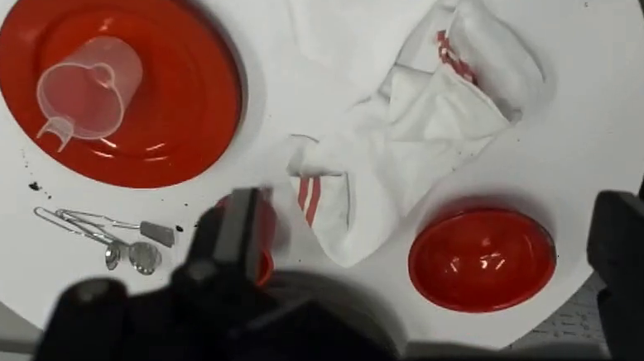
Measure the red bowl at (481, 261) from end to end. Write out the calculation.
True size ≈ 16.3 cm
Edge pixels: (408, 260), (555, 260)
Size in pixels = 555 − 408 = 147 px
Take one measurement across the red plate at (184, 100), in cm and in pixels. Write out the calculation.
True size ≈ 25.7 cm
Edge pixels: (8, 14), (230, 140)
Size in pixels = √((230 − 8)² + (140 − 14)²) = 255 px
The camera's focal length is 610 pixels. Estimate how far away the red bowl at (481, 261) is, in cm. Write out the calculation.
Depth = focal length × true size ÷ size in pixels = 610 × 16.3 ÷ 147 = 67.6 cm
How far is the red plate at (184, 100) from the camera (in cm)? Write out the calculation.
Depth = focal length × true size ÷ size in pixels = 610 × 25.7 ÷ 255 = 61.5 cm
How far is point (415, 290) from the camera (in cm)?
80.4
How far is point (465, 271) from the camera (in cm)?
73.5
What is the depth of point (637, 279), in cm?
14.0
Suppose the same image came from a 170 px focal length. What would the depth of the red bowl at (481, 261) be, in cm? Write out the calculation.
Depth = focal length × true size ÷ size in pixels = 170 × 16.3 ÷ 147 = 18.9 cm
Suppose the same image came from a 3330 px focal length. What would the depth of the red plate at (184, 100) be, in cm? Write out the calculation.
Depth = focal length × true size ÷ size in pixels = 3330 × 25.7 ÷ 255 = 335.6 cm
